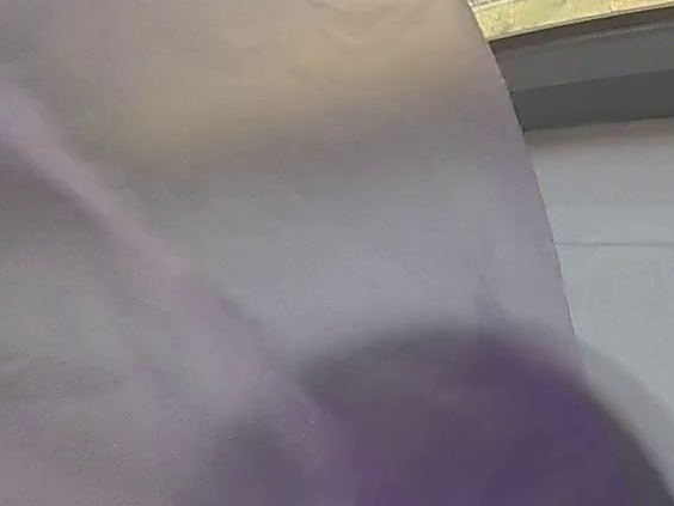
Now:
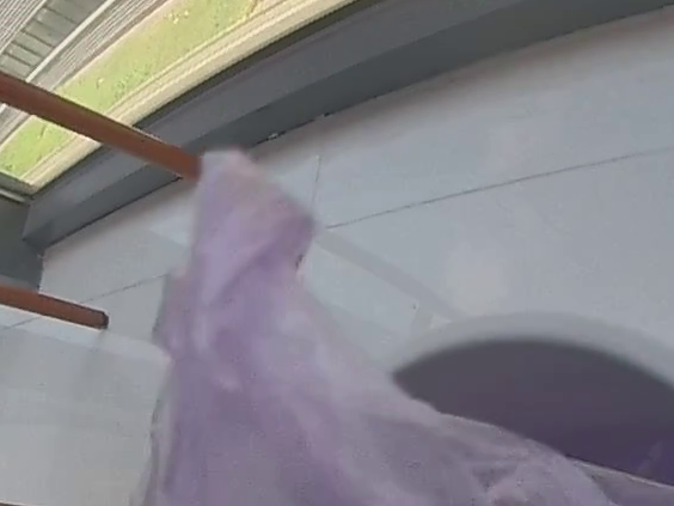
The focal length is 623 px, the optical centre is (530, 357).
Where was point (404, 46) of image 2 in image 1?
[528, 93]
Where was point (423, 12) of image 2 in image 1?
[554, 66]
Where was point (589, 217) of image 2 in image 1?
[656, 294]
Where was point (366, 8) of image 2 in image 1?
[504, 52]
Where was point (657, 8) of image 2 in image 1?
out of view
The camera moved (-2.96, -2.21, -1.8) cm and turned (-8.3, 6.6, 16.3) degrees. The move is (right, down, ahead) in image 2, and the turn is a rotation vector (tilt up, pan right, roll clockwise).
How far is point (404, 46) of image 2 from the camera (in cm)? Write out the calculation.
In image 1: (528, 93)
Lens distortion: too large to triangulate
Depth ≈ 53.6 cm
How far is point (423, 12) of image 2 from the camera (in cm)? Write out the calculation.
In image 1: (554, 66)
Lens distortion: too large to triangulate
Depth ≈ 53.2 cm
